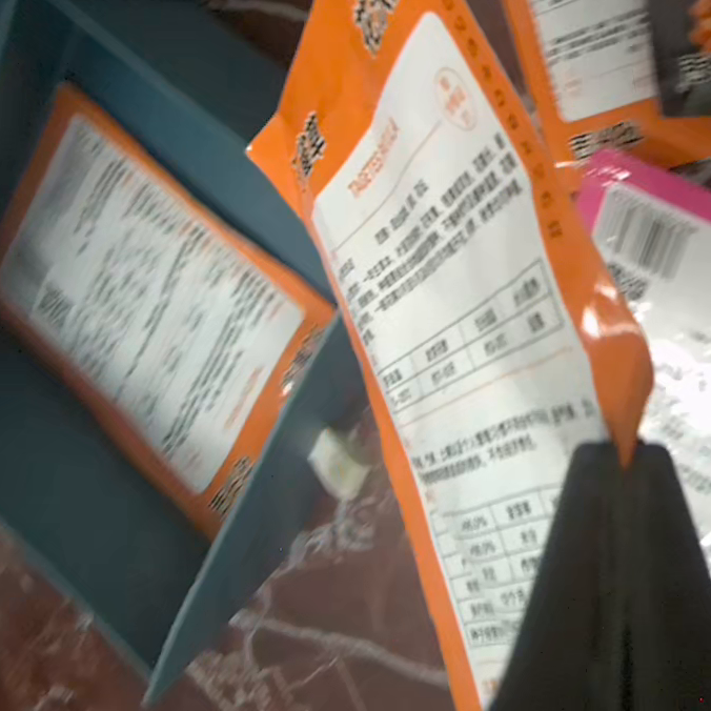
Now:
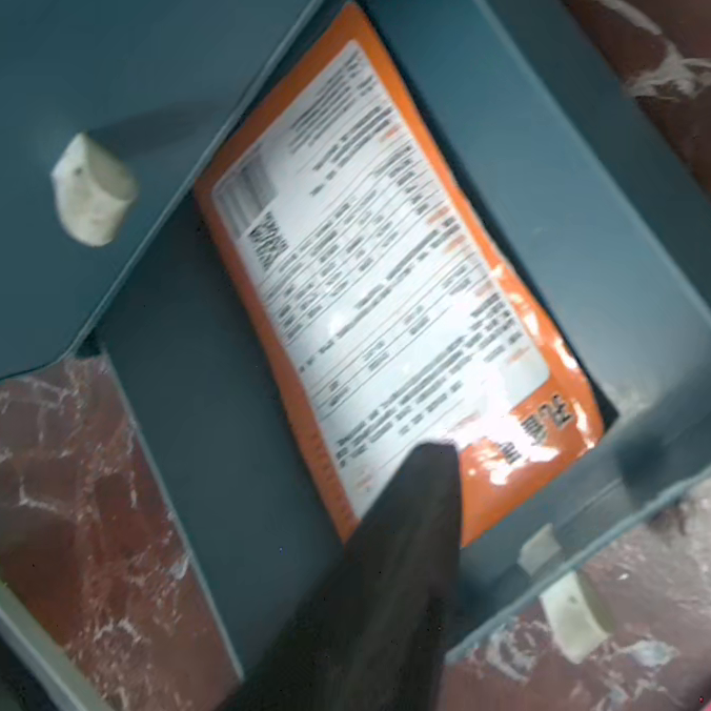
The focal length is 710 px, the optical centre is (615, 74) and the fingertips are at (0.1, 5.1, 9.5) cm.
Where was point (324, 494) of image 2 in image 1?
[164, 489]
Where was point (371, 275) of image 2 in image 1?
[148, 297]
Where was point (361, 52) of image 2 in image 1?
[85, 121]
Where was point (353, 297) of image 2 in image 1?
[140, 321]
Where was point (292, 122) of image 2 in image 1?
[46, 200]
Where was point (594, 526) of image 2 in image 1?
[337, 393]
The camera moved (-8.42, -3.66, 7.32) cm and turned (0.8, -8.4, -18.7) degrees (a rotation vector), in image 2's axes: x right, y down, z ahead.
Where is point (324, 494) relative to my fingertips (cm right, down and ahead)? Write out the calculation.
Match in image 1: (164, 489)
Lens distortion: small
Corrected for the turn = (164, 489) rotated by (-0.8, 8.4, 18.7) degrees = (197, 328)
Parallax in y = 328 − 494 = -166 px
Pixels from centre = 328 − 74 = 254 px
Depth = (focal length × move down − pixels from centre × move ahead) / parallax = (710 × (-3.66) − 254 × 7.32) / (-166) = (-2598.6 − 1859.28) / (-166) = -4457.88 / (-166) = 26.9 cm
Right of the camera ≈ -11.0 cm
Down from the camera ≈ 14.9 cm
From the fingertips = (right, down, depth) − fingertips = (-11.0, 14.9, 26.9) − (0.1, 5.1, 9.5) = (-11.1, 9.8, 17.4) cm
Would the fingertips close on that exact spot? no
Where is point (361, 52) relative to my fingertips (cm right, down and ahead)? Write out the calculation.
Match in image 1: (85, 121)
Lens distortion: small
Corrected for the turn = (85, 121) rotated by (-0.8, 8.4, 18.7) degrees = (241, -15)
Parallax in x = 241 − 361 = -120 px
Pixels from centre = 241 − 615 = -374 px
Depth = (focal length × move right − pixels from centre × move ahead) / parallax = (710 × (-8.42) − (-374) × 7.32) / (-120) = (-5978.2 − (-2737.68)) / (-120) = -3240.52 / (-120) = 27.0 cm
Right of the camera = (x − centre x) × depth / focal length = (361 − 615) × 27.0 / 710 = -9.7 cm
Down from the camera = (y − centre y) × depth / focal length = (52 − 74) × 27.0 / 710 = -0.8 cm
From the fingertips = (right, down, depth) − fingertips = (-9.7, -0.8, 27.0) − (0.1, 5.1, 9.5) = (-9.8, -5.9, 17.5) cm
Would the fingertips close on that exact spot? no
